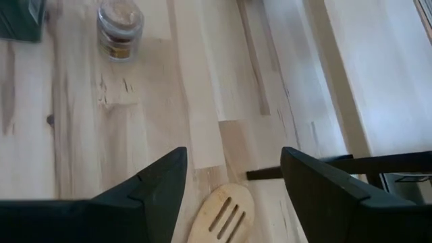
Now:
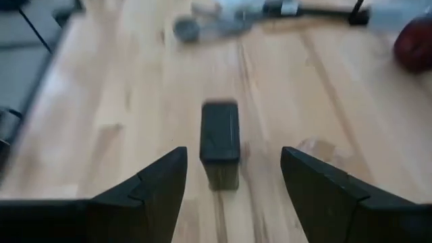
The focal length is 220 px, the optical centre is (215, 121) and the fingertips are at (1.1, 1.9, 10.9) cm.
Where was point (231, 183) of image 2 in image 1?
[30, 34]
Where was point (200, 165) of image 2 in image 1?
out of view
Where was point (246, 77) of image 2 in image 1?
out of view
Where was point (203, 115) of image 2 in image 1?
out of view
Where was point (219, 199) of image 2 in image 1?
[9, 49]
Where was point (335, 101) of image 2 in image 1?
out of view
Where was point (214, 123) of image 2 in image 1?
out of view
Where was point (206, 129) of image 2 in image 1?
out of view
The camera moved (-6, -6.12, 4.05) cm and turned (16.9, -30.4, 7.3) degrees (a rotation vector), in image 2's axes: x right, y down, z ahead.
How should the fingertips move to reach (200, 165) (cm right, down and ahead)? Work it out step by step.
Match in image 1: out of view, so can't triangulate
Estimated depth ≈ 24.5 cm
Right of the camera = (x - centre x) × depth / focal length = (200 - 215) × 24.5 / 220 = -1.7 cm
Down from the camera = (y - centre y) × depth / focal length = (165 - 121) × 24.5 / 220 = 4.9 cm
From the fingertips = (right, down, depth) - fingertips = (-1.7, 4.9, 24.5) - (1.1, 1.9, 10.9) = (-2.8, 3.0, 13.6) cm
Is that point where the fingertips would close? no
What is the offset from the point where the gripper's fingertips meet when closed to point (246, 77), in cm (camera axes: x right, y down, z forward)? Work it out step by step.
Match in image 1: out of view, so can't triangulate
Estimated depth ≈ 30.7 cm
Right of the camera = (x - centre x) × depth / focal length = (246 - 215) × 30.7 / 220 = 4.3 cm
Down from the camera = (y - centre y) × depth / focal length = (77 - 121) × 30.7 / 220 = -6.1 cm
From the fingertips = (right, down, depth) - fingertips = (4.3, -6.1, 30.7) - (1.1, 1.9, 10.9) = (3.2, -8.0, 19.8) cm
Is that point where the fingertips would close? no
